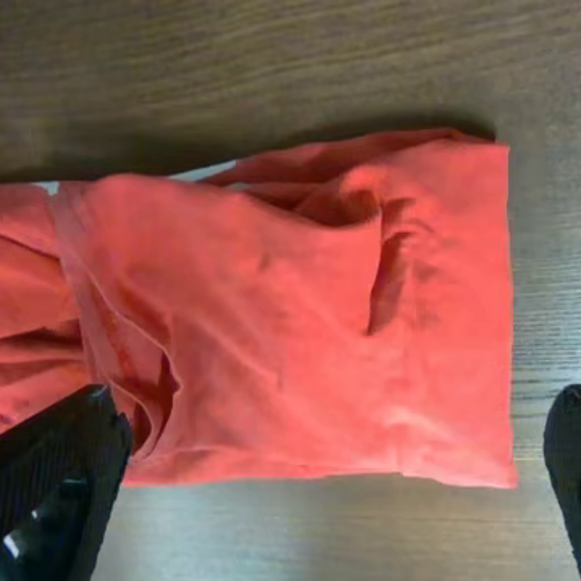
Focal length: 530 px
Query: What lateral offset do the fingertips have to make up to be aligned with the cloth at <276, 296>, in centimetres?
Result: Left: 2.5cm
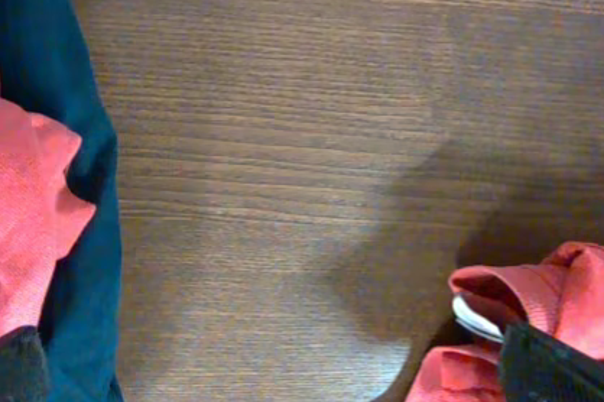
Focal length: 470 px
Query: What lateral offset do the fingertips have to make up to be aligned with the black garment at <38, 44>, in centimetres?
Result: Left: 8.6cm
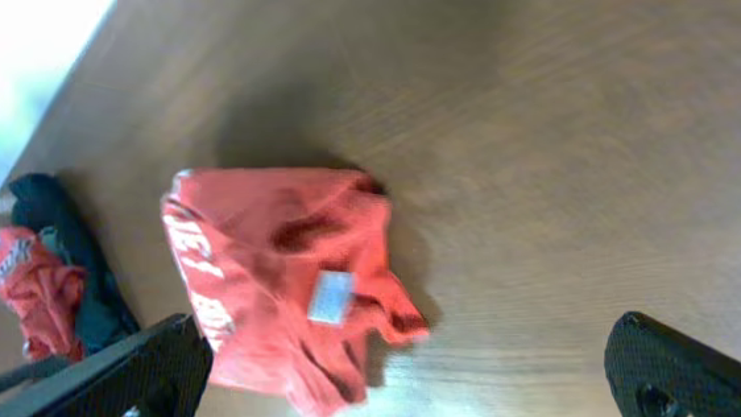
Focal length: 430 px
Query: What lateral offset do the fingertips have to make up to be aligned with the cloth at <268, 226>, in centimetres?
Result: Left: 9.9cm
